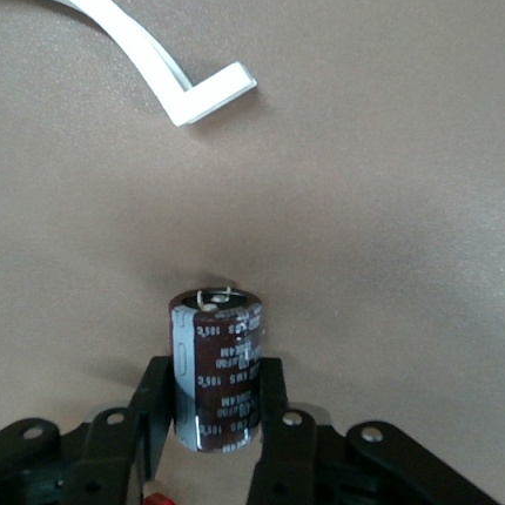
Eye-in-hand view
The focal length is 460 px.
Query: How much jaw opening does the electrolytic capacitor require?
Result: 27 millimetres
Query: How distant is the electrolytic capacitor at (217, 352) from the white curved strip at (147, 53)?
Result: 90 millimetres
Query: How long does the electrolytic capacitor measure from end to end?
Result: 51 millimetres
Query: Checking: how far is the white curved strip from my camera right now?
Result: 129 millimetres
